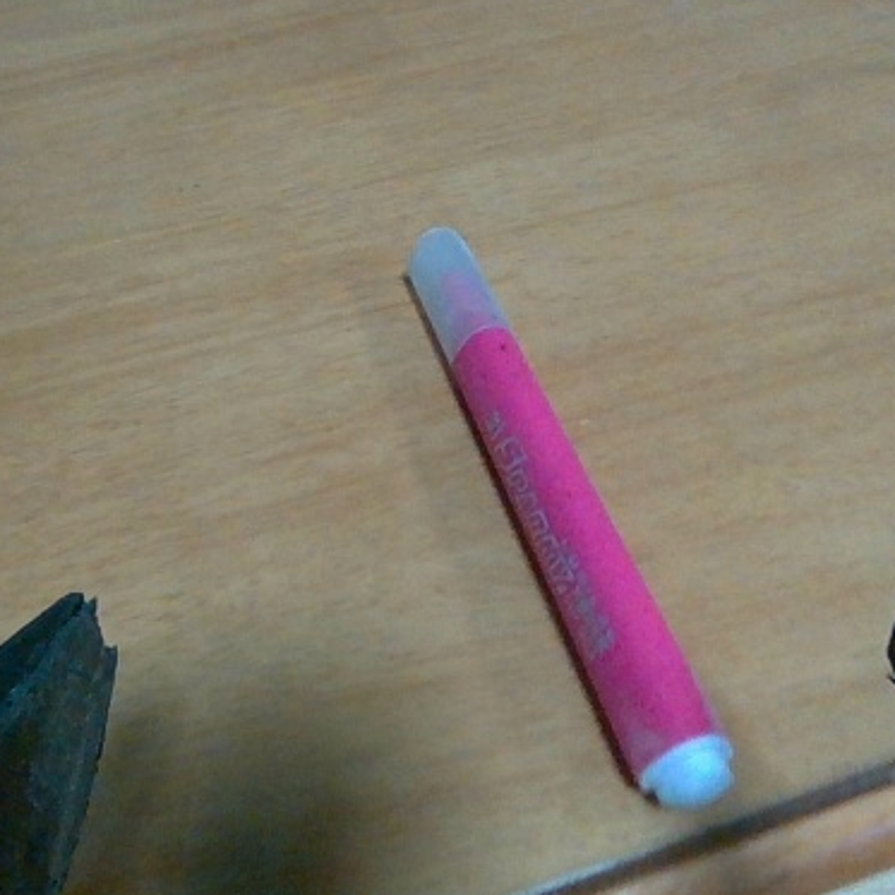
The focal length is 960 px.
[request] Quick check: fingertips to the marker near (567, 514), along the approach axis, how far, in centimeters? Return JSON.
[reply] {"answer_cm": 5.9}
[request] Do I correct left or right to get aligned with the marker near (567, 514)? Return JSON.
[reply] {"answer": "right"}
